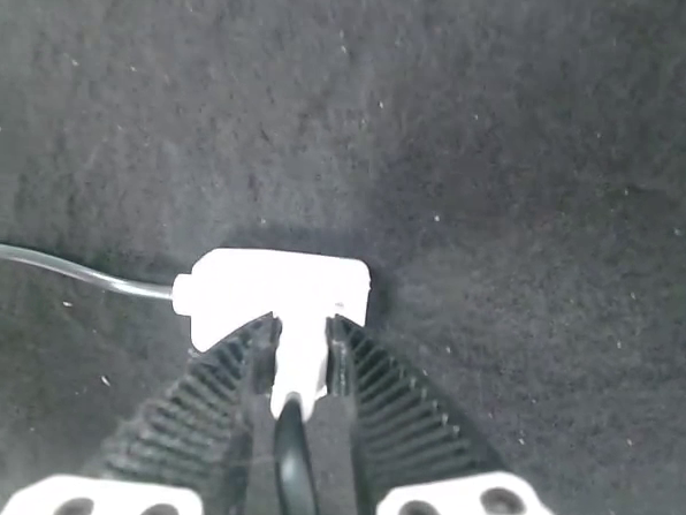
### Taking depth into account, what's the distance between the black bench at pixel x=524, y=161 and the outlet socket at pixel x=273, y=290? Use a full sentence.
The estimated distance from the outlet socket at pixel x=273, y=290 to the black bench at pixel x=524, y=161 is 0.074 metres.

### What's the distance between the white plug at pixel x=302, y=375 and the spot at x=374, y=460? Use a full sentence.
The vector from the white plug at pixel x=302, y=375 to the spot at x=374, y=460 has a length of 0.039 metres.

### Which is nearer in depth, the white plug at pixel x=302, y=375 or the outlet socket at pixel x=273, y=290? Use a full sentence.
In this photo, of the white plug at pixel x=302, y=375 and the outlet socket at pixel x=273, y=290, the one closer to the camera is the white plug.

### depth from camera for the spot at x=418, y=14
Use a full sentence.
The distance between the lens and the spot at x=418, y=14 is 0.125 metres.

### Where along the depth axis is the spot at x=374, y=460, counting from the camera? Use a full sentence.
The distance between the camera and the spot at x=374, y=460 comes out to 0.084 metres.

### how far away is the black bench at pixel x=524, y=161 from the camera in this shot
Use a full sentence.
The distance between the camera and the black bench at pixel x=524, y=161 comes out to 0.136 metres.

